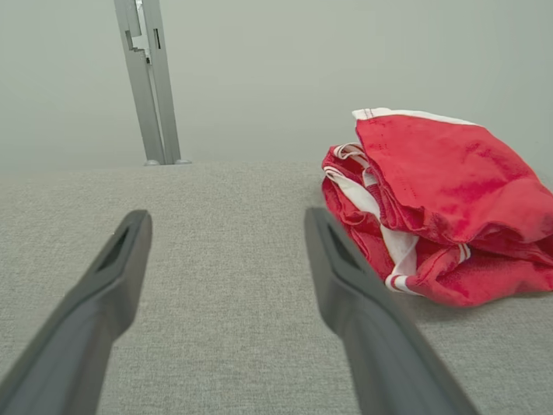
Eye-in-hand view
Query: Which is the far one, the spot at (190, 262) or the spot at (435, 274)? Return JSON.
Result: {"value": "spot at (190, 262)"}
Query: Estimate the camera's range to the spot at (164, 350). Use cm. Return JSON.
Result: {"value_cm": 24.8}
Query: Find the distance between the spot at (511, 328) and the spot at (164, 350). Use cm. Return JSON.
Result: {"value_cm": 22.8}
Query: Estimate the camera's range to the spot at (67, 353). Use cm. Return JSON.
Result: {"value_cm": 6.2}
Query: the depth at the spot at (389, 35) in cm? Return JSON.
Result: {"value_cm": 70.9}
